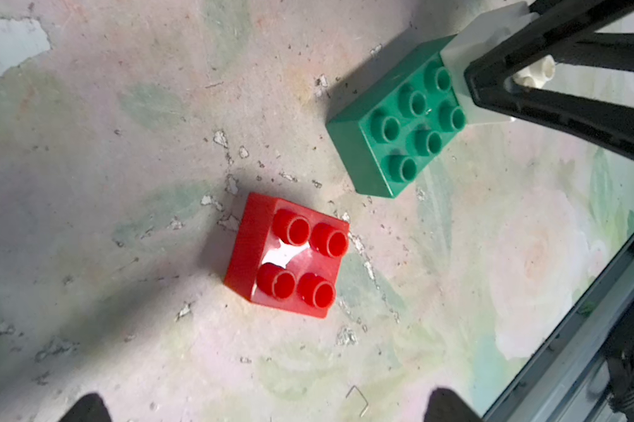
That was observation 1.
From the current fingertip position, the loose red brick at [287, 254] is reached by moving 0.006 m right, 0.003 m up and 0.042 m forward.
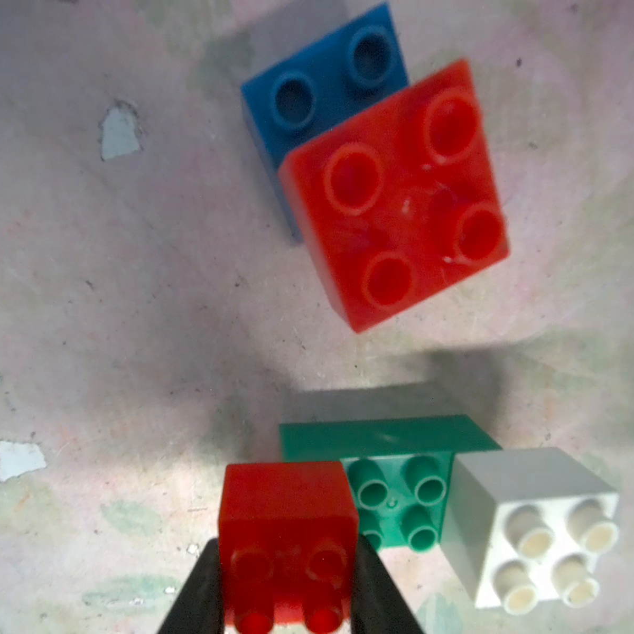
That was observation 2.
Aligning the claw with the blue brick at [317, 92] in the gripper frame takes 0.006 m right and 0.096 m up.
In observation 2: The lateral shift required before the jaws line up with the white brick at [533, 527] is 0.054 m right.
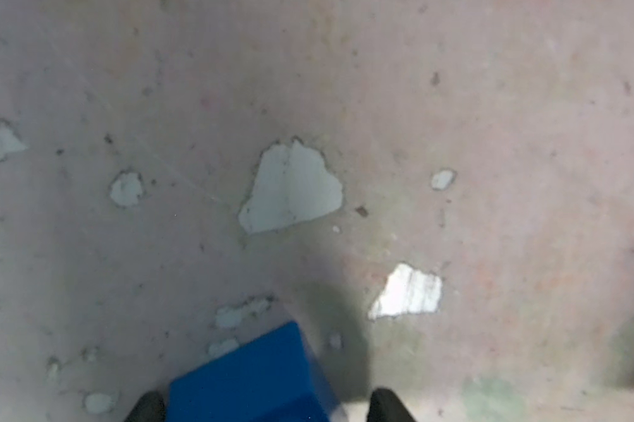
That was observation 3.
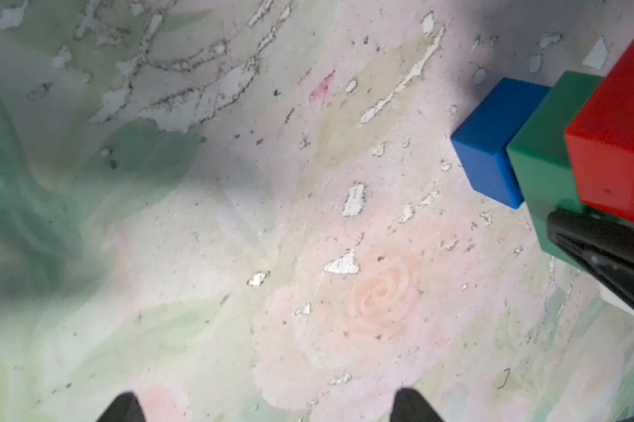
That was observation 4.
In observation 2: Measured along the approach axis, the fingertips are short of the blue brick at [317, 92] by 0.016 m.
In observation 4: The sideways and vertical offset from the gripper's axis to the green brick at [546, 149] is 0.082 m right and 0.033 m up.
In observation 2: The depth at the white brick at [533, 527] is 0.077 m.
